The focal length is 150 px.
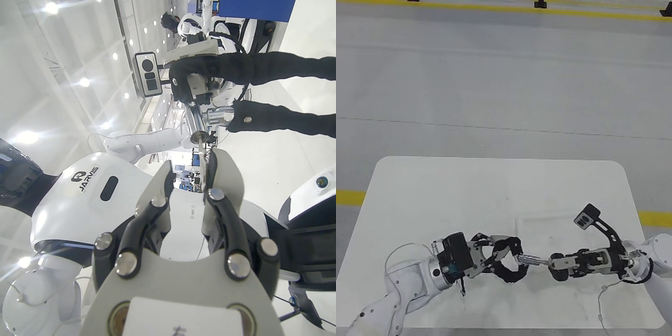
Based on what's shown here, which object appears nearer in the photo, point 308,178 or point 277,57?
point 277,57

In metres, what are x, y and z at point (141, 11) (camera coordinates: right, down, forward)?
(-0.844, -4.982, 4.436)

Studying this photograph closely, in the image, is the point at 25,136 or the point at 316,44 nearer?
the point at 316,44

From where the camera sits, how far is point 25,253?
2660mm

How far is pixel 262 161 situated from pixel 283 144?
0.359m

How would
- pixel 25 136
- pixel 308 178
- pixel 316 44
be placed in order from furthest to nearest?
1. pixel 25 136
2. pixel 308 178
3. pixel 316 44

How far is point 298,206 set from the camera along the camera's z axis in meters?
0.633

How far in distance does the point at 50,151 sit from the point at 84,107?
1241 mm

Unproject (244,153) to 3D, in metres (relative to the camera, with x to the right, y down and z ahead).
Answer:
(1.149, -0.216, 2.145)

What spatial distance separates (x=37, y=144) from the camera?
2.812 meters

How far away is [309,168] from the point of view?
94.7 cm

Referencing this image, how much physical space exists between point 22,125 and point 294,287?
3.773 meters

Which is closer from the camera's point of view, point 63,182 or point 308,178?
point 63,182

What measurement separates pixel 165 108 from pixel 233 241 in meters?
6.517

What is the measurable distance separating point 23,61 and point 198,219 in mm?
3640

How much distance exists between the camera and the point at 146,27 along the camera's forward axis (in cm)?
481.3

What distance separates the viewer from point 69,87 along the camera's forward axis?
318.0cm

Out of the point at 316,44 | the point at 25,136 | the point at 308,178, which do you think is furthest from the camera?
the point at 25,136

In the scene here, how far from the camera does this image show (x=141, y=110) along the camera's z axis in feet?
18.535

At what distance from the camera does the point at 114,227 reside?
362 mm

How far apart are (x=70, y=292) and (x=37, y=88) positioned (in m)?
3.513

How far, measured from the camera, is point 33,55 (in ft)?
8.023

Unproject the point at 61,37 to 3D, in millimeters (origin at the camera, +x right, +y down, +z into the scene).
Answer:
(-2082, -2511, 2773)
